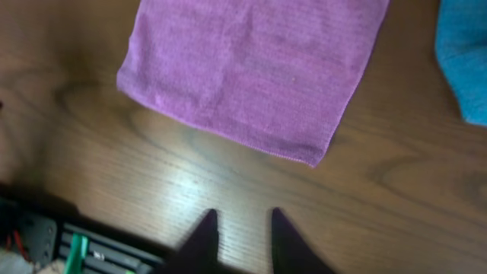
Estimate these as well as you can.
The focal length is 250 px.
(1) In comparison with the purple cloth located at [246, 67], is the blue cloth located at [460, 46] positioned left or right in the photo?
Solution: right
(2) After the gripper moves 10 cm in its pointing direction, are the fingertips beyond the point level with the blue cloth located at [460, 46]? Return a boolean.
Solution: false
